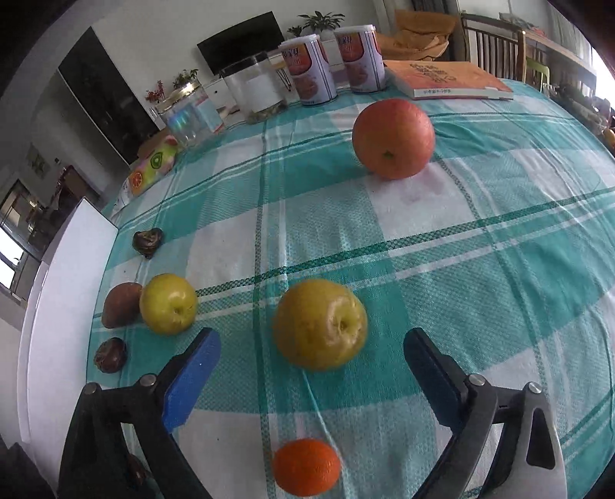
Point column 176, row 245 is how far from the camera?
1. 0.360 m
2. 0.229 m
2
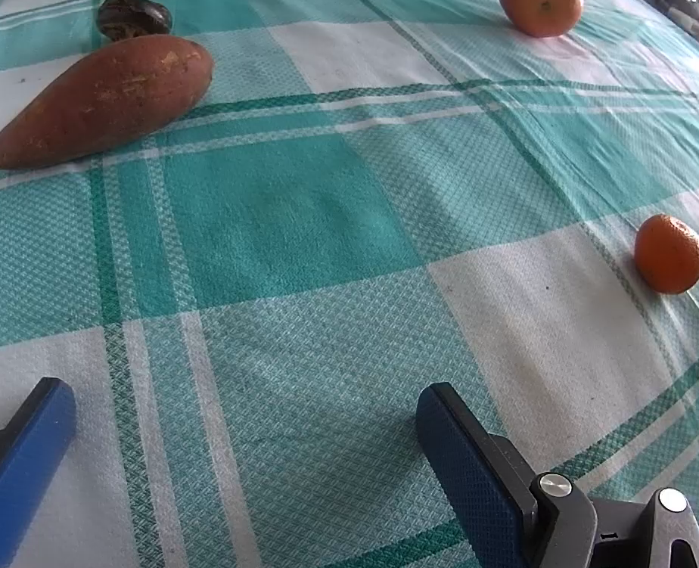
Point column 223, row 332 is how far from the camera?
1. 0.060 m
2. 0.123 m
2
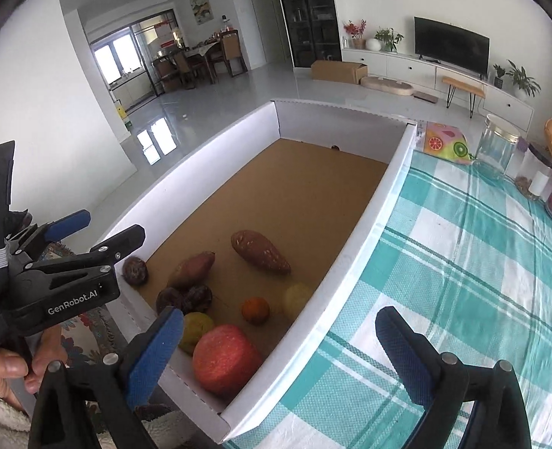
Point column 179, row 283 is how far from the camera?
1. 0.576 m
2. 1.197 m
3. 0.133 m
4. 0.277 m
4
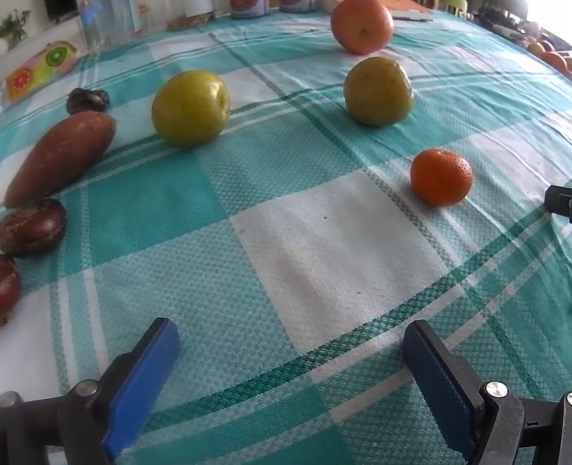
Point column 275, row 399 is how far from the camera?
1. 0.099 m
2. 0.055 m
1
